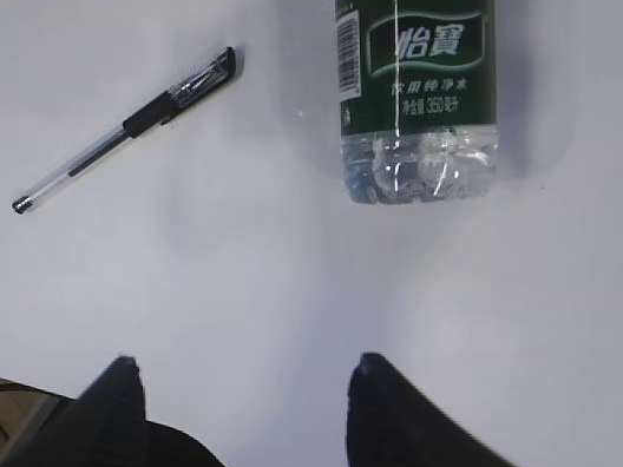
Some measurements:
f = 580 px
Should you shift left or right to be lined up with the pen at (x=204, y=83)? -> left
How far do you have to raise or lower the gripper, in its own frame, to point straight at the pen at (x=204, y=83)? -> up by 3.1cm
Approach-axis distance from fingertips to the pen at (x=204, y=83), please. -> 19.1cm
